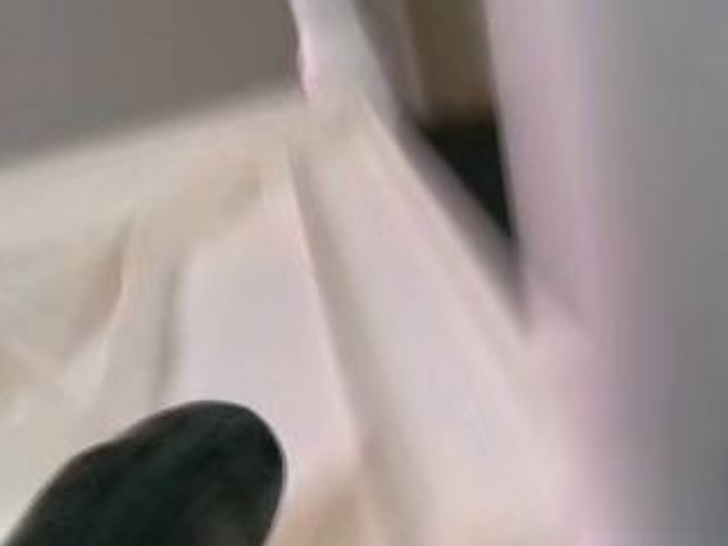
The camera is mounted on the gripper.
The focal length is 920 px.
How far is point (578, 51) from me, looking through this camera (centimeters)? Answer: 8.7 centimeters
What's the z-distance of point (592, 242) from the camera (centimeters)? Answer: 9.5 centimeters
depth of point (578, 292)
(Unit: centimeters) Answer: 9.9 centimeters
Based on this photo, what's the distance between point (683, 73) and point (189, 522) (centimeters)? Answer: 5.9 centimeters
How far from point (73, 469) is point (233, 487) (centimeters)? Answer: 1.4 centimeters
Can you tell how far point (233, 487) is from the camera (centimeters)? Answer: 8.8 centimeters
